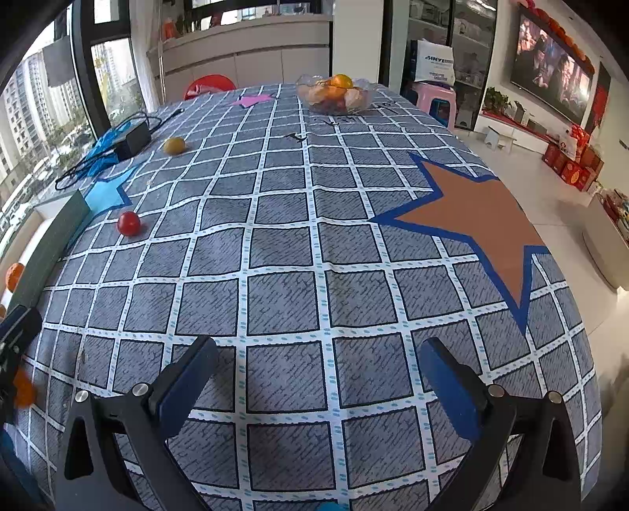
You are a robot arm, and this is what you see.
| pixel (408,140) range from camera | 0.246 meters |
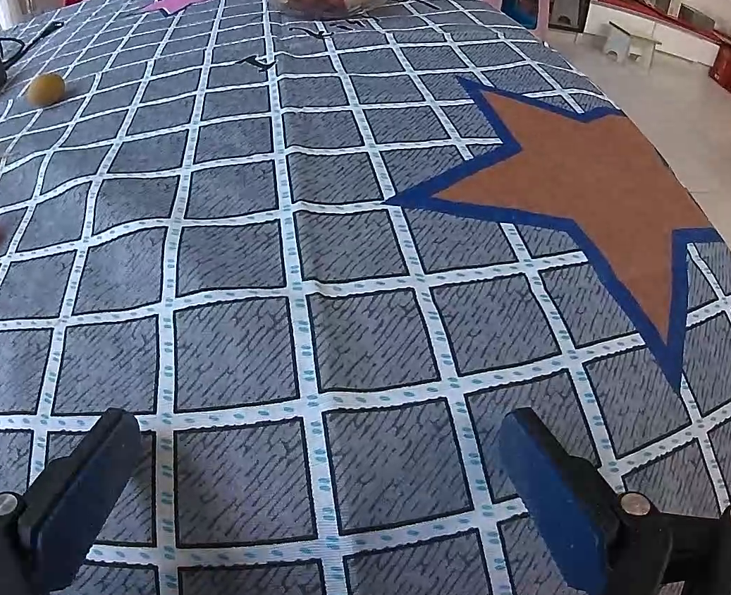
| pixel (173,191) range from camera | 0.168 meters |
